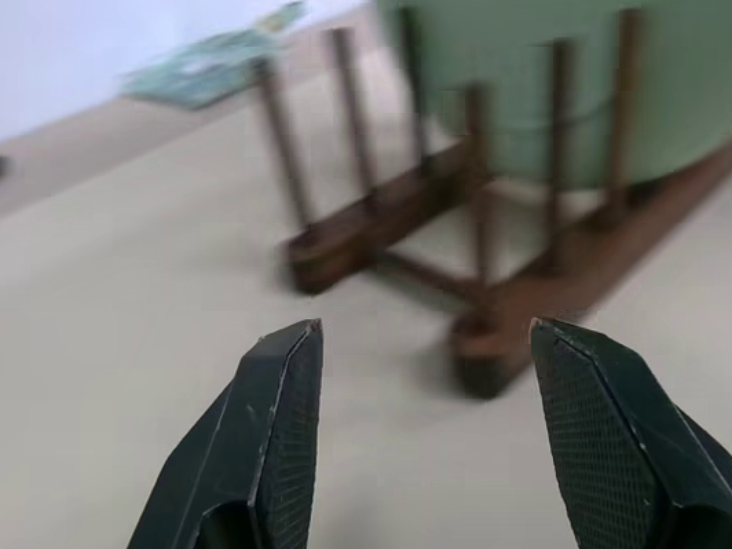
how far away is the surface at (647, 134) from the camera in this shot
=> It's about 7.7 inches away.
how far away is the surface at (603, 171) from the camera in this shot
=> It's about 8.2 inches away.
how far away is the surface at (211, 120) from the camera in this shot
=> It's about 18.7 inches away.
how far away is the surface at (585, 511) from the camera in this shot
=> It's about 3.1 inches away.
how far away is the surface at (391, 198) from the camera in this shot
=> It's about 10.6 inches away.
how far away is the surface at (329, 281) from the camera in this shot
=> It's about 9.6 inches away.
is the camera less than 5 inches away from the surface at (418, 40)
=> No.
Could you tell me how far apart the surface at (585, 511) and the surface at (211, 120) really are?
=> Around 18.2 inches.
